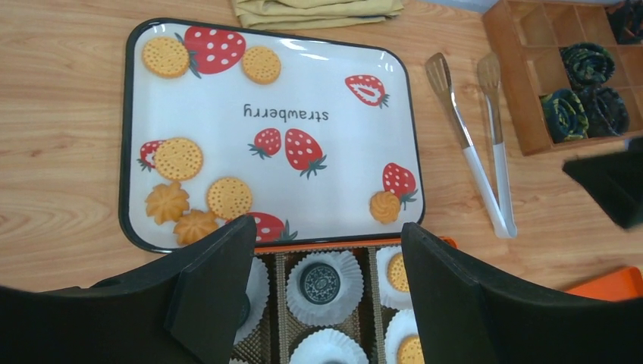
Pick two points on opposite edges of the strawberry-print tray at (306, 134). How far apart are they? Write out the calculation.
Actual size ≈ 35.9 cm
Edges: (123, 134), (415, 134)
Size in pixels = 415 - 123 = 292 px
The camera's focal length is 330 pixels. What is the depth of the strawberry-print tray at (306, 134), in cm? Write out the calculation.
Depth = focal length * actual size / size in pixels = 330 * 35.9 / 292 = 40.6 cm
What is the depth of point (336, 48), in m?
0.449
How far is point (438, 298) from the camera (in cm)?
9.9
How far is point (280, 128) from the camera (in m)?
0.404
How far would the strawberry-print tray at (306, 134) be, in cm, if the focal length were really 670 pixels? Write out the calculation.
Depth = focal length * actual size / size in pixels = 670 * 35.9 / 292 = 82.4 cm
